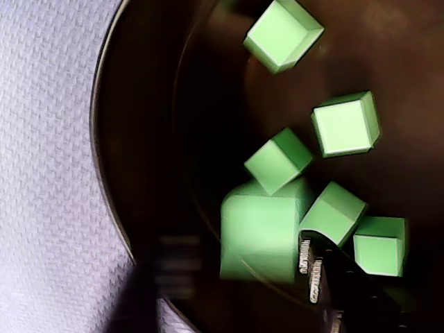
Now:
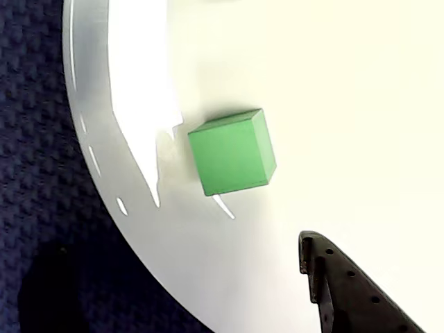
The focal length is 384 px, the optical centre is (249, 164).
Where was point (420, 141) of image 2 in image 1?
out of view
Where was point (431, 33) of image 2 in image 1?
out of view
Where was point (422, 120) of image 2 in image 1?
out of view
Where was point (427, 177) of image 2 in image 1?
out of view
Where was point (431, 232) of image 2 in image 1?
out of view
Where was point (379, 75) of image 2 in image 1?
out of view
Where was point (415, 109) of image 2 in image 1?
out of view
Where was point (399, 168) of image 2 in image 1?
out of view
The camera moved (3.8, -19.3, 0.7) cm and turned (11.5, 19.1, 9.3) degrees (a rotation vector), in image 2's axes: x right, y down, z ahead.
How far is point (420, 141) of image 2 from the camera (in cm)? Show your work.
Match in image 1: out of view, so can't triangulate
Depth: about 11.8 cm
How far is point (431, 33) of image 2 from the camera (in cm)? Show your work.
Match in image 1: out of view, so can't triangulate
Depth: about 10.8 cm
